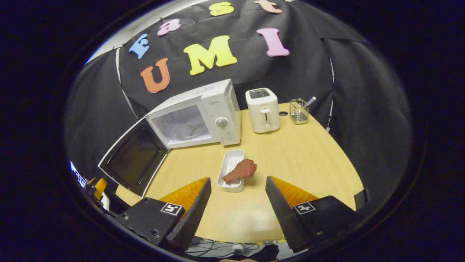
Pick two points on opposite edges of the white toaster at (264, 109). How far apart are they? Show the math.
Physical size: about 12.3 cm
Opposite edges: (249, 113), (278, 106)
Apparent size = sqrt((278 - 249)^2 + (113 - 106)^2) = 30 px
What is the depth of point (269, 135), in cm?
50.0
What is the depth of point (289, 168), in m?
0.328
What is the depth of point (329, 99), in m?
0.698
